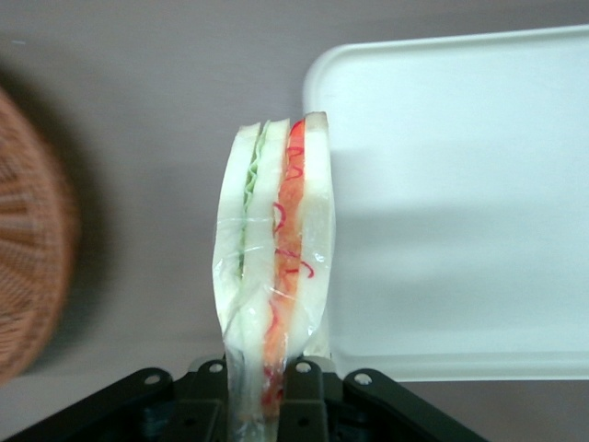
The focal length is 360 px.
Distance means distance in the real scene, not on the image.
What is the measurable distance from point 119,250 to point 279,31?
0.217 metres

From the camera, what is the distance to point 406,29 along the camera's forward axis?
0.254 meters

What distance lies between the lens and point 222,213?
0.156 meters

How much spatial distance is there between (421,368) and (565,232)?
0.156 m

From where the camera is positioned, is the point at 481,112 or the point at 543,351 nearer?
the point at 481,112

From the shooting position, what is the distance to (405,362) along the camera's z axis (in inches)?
11.82

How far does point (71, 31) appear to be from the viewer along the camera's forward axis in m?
0.270

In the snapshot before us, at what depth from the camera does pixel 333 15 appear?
256 mm

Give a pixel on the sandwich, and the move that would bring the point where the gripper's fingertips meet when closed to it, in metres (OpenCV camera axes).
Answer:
(274, 267), offset (0.004, -0.036, -0.025)

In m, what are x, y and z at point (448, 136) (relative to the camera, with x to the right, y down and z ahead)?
(0.112, -0.066, 0.263)

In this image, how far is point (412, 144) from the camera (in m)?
0.266

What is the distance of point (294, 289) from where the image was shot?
0.436 ft

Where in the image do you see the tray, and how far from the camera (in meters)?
[460,213], 0.274 meters

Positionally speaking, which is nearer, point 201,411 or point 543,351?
point 201,411

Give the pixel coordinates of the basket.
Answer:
(32,250)

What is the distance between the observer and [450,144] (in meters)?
0.264

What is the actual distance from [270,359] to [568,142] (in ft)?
0.890

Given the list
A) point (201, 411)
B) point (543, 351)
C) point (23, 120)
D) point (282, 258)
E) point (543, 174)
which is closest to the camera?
point (201, 411)

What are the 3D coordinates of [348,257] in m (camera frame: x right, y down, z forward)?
(0.041, 0.025, 0.287)

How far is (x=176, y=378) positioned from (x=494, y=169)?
31.9cm
